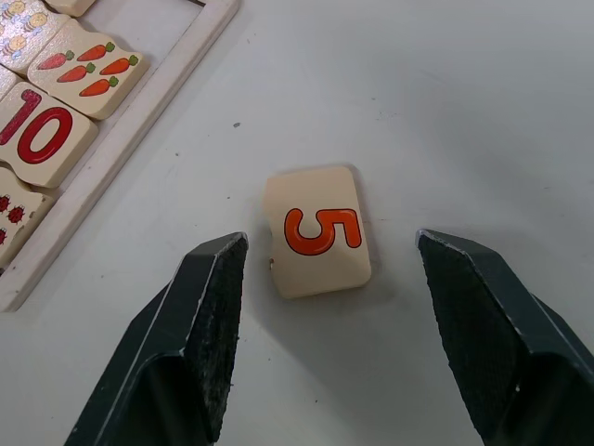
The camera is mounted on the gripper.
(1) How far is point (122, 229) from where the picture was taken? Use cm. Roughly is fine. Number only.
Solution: 12
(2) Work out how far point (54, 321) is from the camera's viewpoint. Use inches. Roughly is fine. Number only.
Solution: 4
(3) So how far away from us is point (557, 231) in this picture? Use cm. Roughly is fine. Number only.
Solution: 10
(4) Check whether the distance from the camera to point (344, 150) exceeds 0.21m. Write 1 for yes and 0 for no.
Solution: 0
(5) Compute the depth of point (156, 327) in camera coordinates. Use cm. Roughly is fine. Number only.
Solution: 6
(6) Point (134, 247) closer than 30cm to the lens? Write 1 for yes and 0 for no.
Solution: 1
